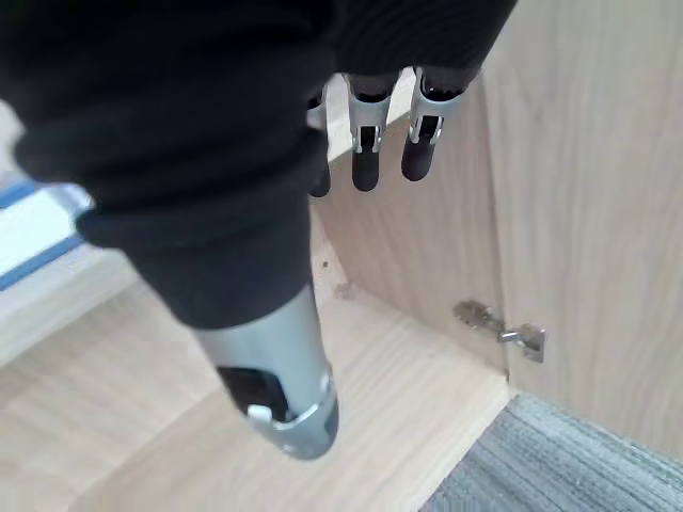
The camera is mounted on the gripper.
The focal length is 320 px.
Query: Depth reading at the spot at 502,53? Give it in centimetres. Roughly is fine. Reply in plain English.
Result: The estimated depth of the spot at 502,53 from the camera is 19cm.
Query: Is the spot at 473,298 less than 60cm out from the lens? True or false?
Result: True
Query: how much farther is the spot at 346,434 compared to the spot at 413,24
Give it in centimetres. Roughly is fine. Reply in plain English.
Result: The camera's distance to the spot at 346,434 is greater than its distance to the spot at 413,24 by 34cm.
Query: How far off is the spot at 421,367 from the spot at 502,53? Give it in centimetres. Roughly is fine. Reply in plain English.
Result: The spot at 502,53 and the spot at 421,367 are 37cm apart.
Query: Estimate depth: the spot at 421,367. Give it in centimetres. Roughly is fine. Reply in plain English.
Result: The camera sees the spot at 421,367 at a depth of 44cm.
